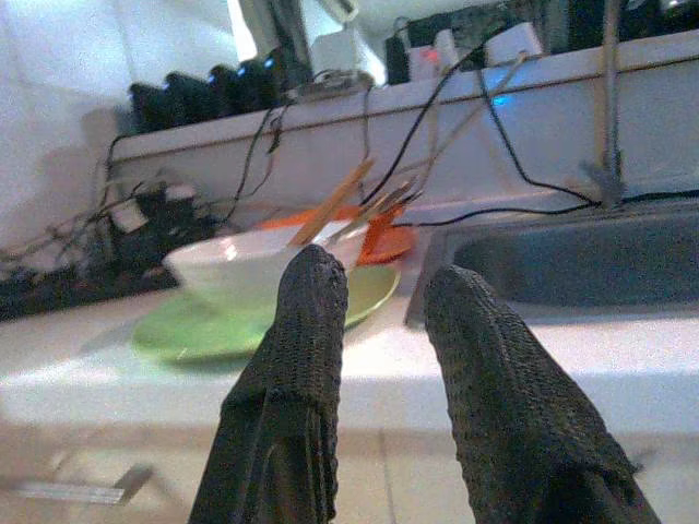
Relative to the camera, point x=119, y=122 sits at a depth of 905 millimeters.
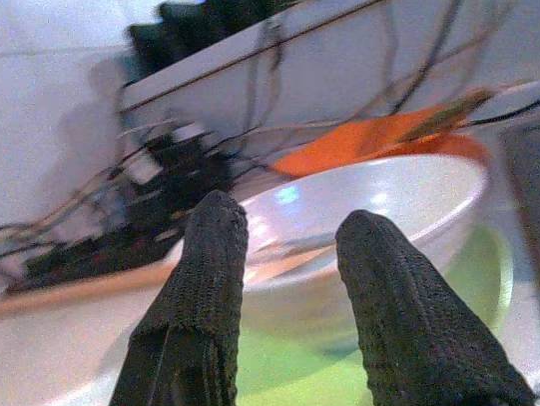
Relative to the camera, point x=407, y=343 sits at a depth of 64 millimeters.
